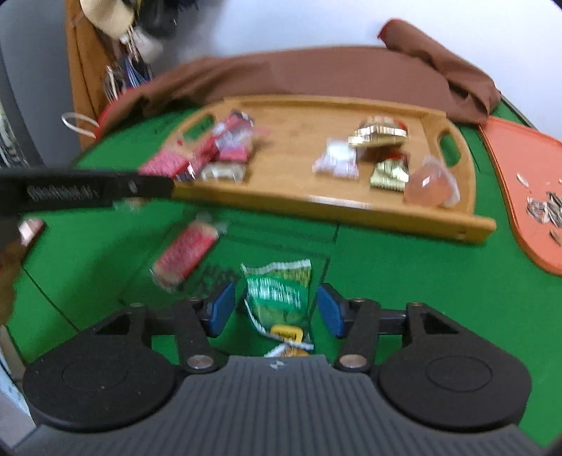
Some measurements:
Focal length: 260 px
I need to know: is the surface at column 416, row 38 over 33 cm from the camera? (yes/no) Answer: Yes
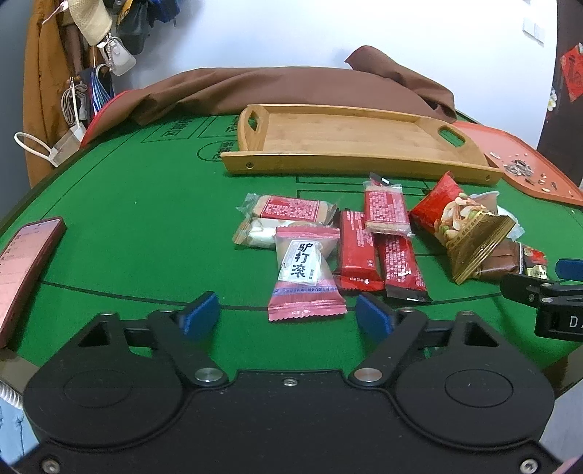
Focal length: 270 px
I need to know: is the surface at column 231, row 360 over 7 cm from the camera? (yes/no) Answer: Yes
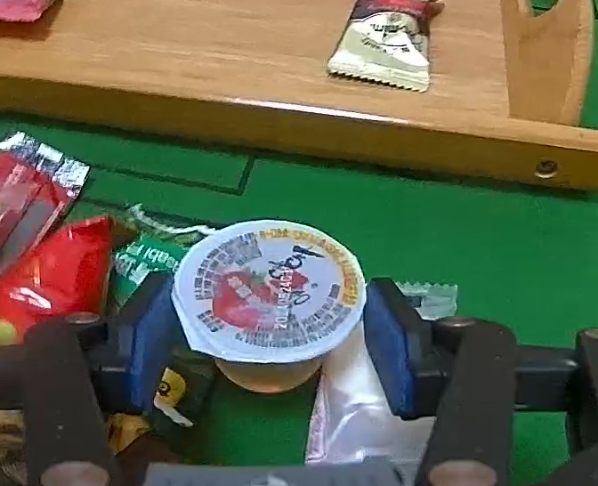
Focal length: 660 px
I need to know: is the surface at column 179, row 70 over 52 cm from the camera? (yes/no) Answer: No
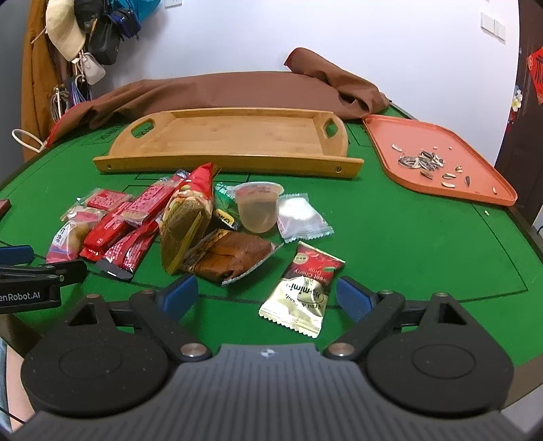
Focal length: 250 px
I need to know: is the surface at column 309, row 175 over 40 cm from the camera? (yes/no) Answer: No
